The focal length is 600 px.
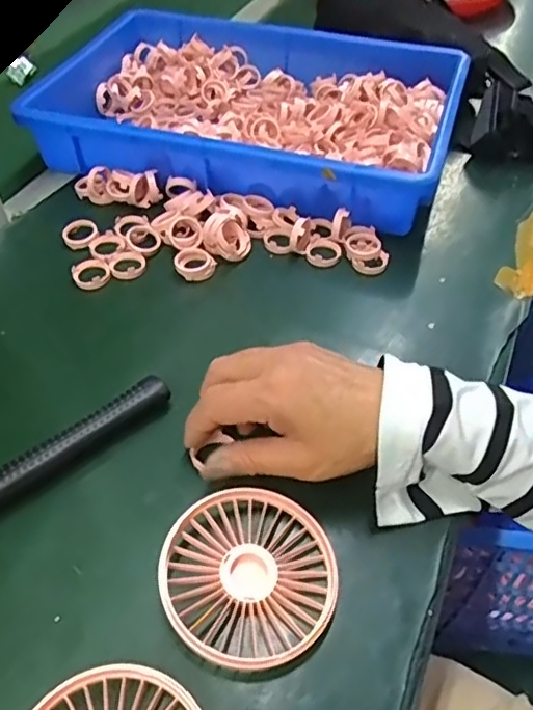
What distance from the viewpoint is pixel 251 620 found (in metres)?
0.297

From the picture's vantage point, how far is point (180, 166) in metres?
0.503

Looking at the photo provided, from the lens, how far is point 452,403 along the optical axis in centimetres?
31.4

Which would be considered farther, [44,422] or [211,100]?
[211,100]

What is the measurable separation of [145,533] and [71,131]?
348 millimetres

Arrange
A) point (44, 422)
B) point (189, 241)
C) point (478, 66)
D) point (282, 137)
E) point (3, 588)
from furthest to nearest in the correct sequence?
point (478, 66) → point (282, 137) → point (189, 241) → point (44, 422) → point (3, 588)

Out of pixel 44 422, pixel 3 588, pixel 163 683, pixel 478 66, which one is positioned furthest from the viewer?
pixel 478 66

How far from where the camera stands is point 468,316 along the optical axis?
1.457ft

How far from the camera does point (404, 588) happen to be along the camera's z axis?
31.4 cm

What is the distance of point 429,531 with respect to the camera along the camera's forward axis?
0.331 metres

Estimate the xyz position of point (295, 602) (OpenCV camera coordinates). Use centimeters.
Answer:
(1.5, 12.6, 30.5)

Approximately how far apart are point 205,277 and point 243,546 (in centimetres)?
21.8

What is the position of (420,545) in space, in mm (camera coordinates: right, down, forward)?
(84, 104, 327)

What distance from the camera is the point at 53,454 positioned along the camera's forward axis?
13.76 inches

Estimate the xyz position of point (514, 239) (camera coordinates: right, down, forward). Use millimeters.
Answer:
(204, -95, 495)

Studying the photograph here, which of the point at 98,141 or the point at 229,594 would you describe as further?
the point at 98,141

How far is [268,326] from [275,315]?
0.044ft

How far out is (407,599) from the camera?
310 millimetres

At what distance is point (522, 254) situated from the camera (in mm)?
481

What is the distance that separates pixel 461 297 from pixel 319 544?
231mm

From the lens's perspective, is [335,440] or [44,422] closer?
[335,440]

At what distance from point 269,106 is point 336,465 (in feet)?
1.359

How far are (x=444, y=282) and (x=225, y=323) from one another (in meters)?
0.171
